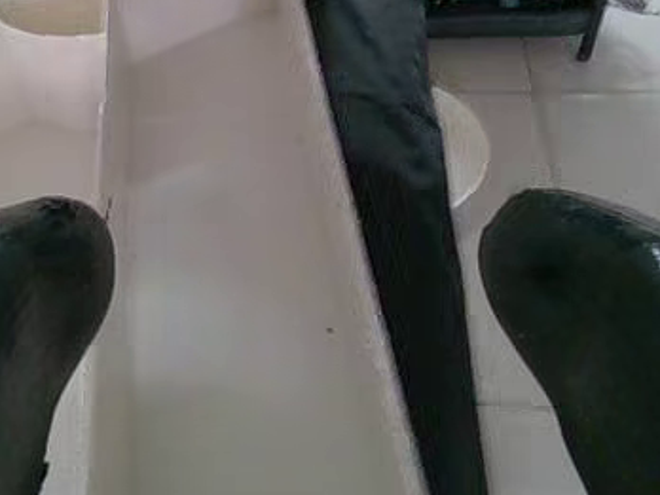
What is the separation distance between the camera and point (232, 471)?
0.508 ft

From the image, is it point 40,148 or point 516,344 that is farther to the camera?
point 40,148

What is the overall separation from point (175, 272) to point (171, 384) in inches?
1.27

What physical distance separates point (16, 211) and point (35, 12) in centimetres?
17.3

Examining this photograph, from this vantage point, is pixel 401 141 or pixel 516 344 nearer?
pixel 516 344

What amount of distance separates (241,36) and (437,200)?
0.289ft

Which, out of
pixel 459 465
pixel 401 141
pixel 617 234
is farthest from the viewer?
pixel 401 141

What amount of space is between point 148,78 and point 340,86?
6.2 cm

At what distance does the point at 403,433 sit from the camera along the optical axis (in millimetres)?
153

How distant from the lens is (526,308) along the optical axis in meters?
0.10

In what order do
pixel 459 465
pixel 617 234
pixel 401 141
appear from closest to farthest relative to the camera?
1. pixel 617 234
2. pixel 459 465
3. pixel 401 141

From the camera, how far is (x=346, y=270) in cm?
18.1

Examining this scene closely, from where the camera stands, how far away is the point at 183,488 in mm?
152

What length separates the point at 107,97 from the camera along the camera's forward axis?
208 mm

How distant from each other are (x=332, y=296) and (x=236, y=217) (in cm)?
3.7

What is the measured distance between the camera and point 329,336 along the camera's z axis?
17.6cm

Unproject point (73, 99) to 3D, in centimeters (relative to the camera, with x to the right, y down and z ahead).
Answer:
(-7.8, -4.5, 22.5)

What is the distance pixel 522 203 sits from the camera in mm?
106

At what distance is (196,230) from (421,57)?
10.9 centimetres

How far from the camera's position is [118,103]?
0.22 metres

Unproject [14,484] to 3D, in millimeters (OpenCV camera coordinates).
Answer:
(-29, 22, 70)

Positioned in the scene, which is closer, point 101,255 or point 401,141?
point 101,255

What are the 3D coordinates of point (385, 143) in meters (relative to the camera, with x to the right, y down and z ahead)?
(0.016, -0.032, 0.233)
